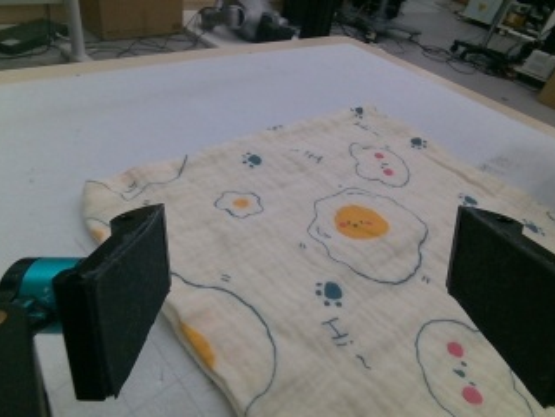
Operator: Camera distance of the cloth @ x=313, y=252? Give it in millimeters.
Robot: The depth is 218 millimeters.
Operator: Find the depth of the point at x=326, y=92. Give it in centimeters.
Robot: That's 40.4 centimeters.
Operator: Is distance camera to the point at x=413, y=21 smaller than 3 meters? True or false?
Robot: false
